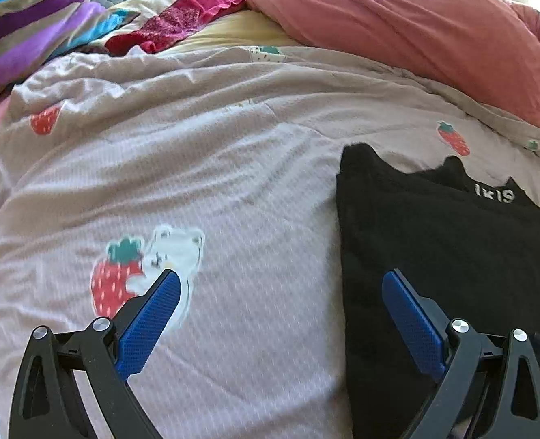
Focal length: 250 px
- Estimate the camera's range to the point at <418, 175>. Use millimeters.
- ~221 millimeters
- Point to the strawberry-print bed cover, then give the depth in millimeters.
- <198, 148>, 224 millimeters
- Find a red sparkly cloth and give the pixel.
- <186, 18>
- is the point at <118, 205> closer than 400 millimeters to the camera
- Yes
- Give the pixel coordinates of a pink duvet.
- <421, 27>
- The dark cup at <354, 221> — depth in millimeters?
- No dark cup in this image
